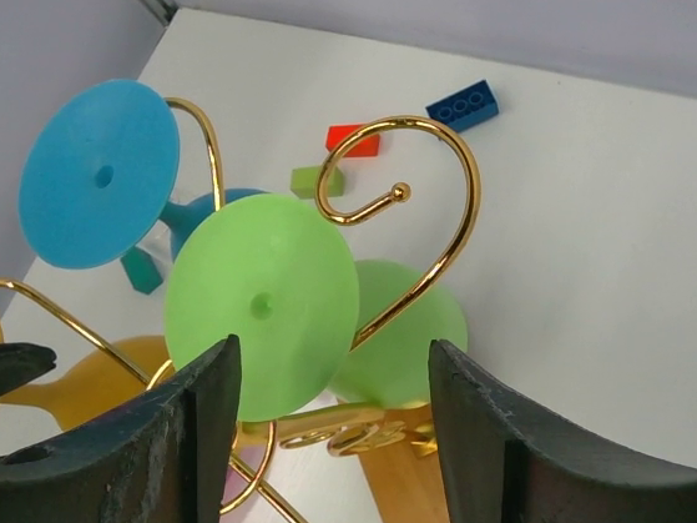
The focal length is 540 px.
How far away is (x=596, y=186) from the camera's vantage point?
1.573 ft

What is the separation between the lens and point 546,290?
1.528ft

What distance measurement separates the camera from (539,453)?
0.234 feet

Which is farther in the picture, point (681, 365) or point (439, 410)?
point (681, 365)

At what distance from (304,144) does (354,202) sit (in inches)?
4.07

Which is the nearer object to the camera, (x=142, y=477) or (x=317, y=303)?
(x=142, y=477)

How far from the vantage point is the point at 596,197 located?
1.562 ft

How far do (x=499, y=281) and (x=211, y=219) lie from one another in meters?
0.345

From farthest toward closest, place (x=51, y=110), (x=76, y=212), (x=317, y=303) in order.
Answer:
(x=51, y=110), (x=76, y=212), (x=317, y=303)

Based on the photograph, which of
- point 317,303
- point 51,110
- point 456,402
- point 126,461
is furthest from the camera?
point 51,110

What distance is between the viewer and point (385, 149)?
22.58 inches

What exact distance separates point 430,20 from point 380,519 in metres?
0.491

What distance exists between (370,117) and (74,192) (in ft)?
1.402

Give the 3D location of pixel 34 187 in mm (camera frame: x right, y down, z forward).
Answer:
(-124, -29, 212)

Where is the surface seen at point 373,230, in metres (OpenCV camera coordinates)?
(0.025, -0.031, 0.547)

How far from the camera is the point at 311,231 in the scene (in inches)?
7.02

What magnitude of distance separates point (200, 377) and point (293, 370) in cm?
6.5

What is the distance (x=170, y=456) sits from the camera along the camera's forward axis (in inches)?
3.39

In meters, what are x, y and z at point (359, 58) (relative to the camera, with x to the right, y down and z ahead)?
(0.013, -0.235, 0.628)

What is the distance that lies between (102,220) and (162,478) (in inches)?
5.49

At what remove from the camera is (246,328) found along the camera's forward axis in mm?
182

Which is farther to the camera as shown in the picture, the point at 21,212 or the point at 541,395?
the point at 541,395

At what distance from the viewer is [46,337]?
2.185 feet
